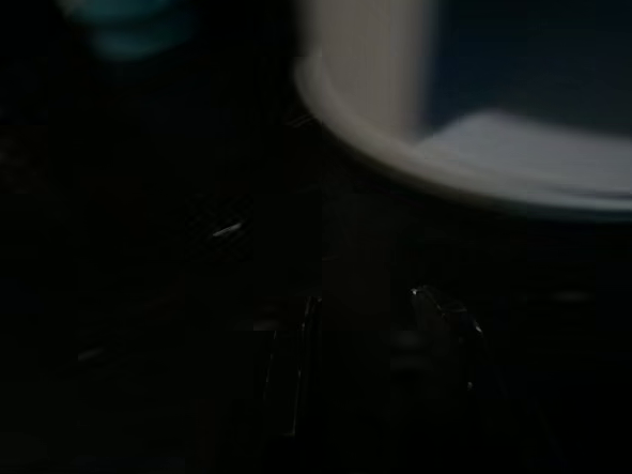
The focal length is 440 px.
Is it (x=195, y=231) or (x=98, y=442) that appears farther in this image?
(x=195, y=231)

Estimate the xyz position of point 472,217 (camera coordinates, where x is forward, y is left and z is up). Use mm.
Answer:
(155, -56, 7)

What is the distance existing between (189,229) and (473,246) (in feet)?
0.339

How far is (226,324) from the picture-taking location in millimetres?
138

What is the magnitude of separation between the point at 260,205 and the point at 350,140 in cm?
4.5

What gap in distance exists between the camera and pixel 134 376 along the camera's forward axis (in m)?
0.130

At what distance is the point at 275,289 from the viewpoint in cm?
14.5

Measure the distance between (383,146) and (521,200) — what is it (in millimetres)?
54

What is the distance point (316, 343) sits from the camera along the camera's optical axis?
0.081 metres

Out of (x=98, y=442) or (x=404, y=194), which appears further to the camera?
(x=404, y=194)

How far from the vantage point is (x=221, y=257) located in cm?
15.5

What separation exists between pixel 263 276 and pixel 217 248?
0.022m

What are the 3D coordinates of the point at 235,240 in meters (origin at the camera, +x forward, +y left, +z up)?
(0.160, 0.029, -0.001)

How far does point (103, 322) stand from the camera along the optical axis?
146 mm

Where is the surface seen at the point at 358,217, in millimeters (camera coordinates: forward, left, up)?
(161, -16, 7)

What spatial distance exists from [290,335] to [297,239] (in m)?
0.079

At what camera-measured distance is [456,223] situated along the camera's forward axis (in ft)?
0.511

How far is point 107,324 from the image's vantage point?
145 mm

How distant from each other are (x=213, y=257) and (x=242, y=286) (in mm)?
17

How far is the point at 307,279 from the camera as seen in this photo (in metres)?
0.147
